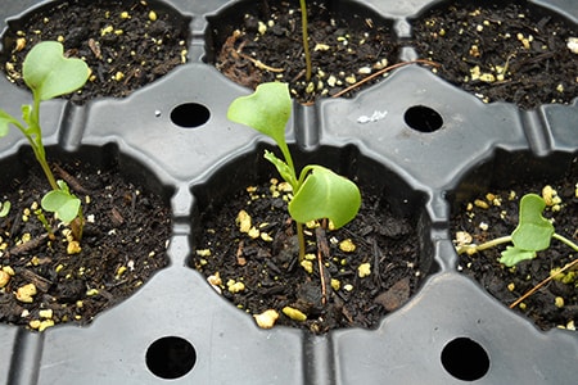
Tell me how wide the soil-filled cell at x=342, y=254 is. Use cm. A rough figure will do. About 5 cm.
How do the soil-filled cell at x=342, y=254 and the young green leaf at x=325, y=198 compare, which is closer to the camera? The young green leaf.
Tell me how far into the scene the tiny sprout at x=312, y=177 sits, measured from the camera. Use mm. About 227 mm.
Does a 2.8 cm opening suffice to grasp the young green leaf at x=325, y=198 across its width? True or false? True.
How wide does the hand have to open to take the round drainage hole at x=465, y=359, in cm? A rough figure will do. About 1 cm.
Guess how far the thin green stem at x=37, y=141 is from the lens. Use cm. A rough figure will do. About 25 cm.
